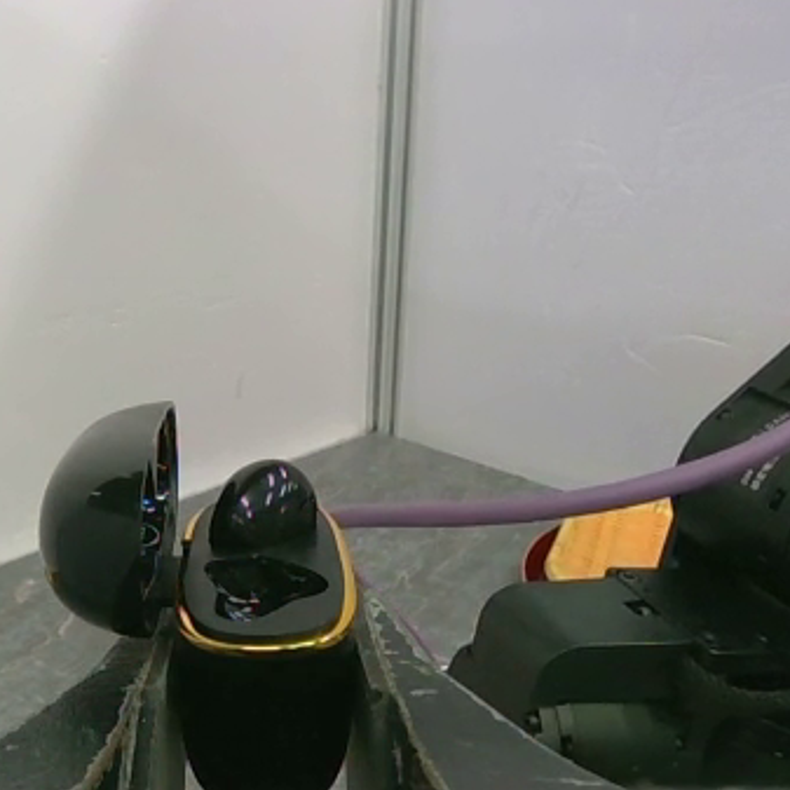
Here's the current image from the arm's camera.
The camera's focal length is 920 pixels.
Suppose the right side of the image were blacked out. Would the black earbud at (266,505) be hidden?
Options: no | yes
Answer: no
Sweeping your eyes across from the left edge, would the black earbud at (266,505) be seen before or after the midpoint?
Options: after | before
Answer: before
